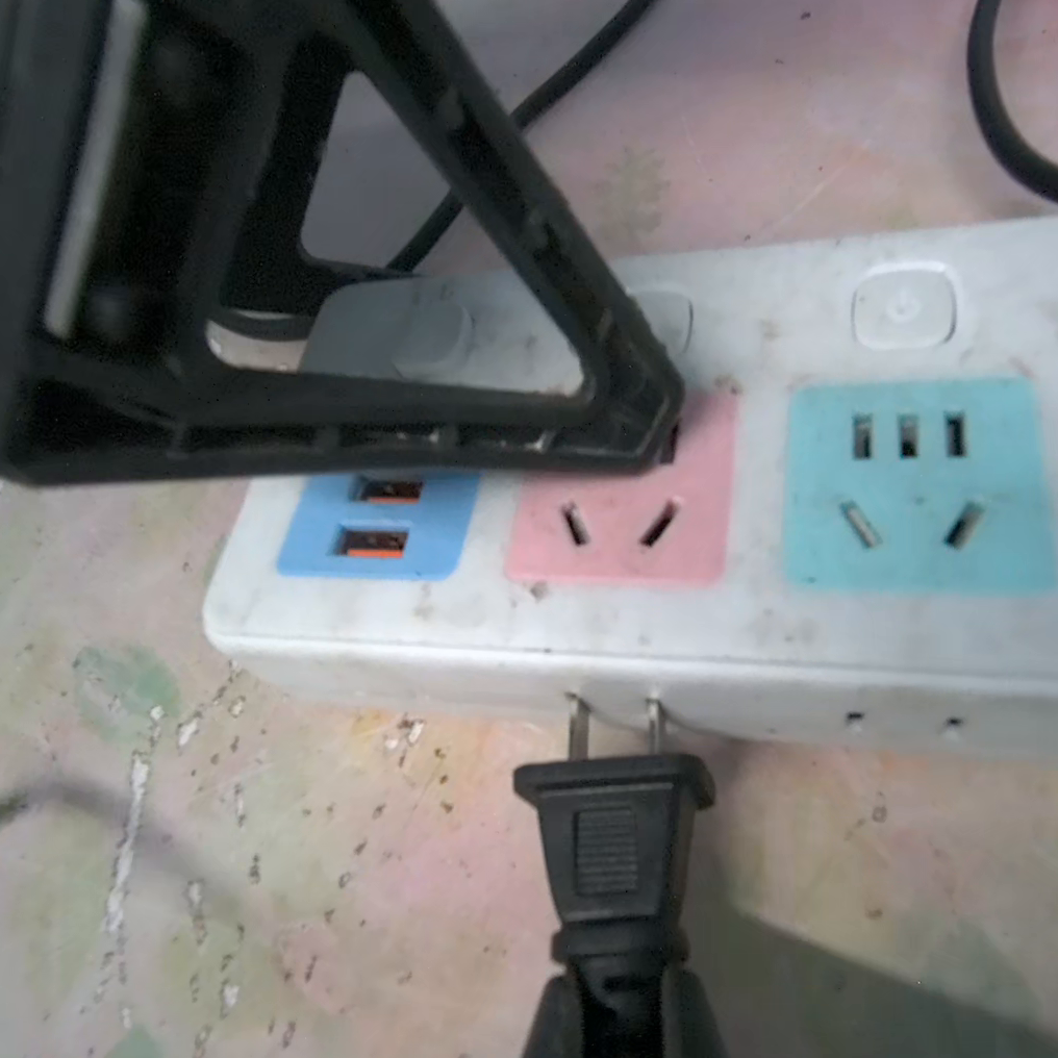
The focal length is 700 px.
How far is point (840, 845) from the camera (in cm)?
10.8
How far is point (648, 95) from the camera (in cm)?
20.3
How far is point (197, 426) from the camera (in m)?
0.08
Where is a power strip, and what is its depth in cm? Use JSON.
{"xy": [939, 572], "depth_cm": 9.4}
